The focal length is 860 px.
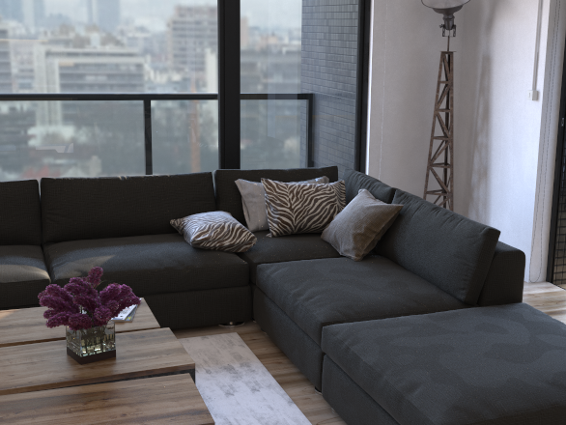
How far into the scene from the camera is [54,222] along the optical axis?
475 cm

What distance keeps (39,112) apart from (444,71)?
2582mm

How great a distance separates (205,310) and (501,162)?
2.30 m

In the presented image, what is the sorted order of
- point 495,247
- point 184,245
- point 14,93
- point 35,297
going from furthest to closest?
point 14,93
point 184,245
point 35,297
point 495,247

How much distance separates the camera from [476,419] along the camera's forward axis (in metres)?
2.64

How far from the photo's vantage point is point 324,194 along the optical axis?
4.90 m

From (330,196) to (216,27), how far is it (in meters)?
1.37

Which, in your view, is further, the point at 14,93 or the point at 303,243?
the point at 14,93

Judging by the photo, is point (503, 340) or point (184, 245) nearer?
point (503, 340)

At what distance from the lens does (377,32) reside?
18.7ft

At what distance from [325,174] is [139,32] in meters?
1.42

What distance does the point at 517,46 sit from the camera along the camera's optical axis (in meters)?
5.27

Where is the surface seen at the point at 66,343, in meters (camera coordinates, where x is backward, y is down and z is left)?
(-3.26, 0.49, 0.80)

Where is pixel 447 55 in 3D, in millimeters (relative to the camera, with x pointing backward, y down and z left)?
(-5659, -1048, -1099)

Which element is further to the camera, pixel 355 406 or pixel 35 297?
pixel 35 297

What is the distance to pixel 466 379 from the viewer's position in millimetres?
2858

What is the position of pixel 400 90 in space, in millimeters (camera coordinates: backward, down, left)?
(-5827, -837, -803)

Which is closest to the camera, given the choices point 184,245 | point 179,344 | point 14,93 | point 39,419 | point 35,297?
point 39,419

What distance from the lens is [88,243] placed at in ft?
15.3

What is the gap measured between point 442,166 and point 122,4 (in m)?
2.29

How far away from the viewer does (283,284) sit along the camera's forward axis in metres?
4.05

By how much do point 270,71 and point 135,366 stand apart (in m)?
2.98

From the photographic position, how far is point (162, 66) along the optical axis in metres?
5.38
